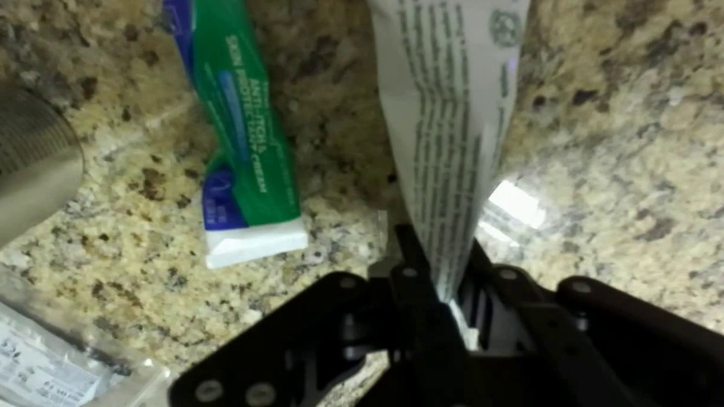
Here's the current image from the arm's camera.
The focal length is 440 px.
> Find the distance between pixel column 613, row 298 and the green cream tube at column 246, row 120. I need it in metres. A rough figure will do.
About 0.12m
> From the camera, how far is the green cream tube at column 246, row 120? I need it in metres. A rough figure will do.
About 0.14m
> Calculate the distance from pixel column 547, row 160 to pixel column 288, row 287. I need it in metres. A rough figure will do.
About 0.11m
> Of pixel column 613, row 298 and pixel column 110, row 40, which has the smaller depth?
Pixel column 613, row 298
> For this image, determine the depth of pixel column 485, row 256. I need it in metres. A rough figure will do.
About 0.14m
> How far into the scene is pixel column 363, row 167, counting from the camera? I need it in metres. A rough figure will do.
About 0.16m
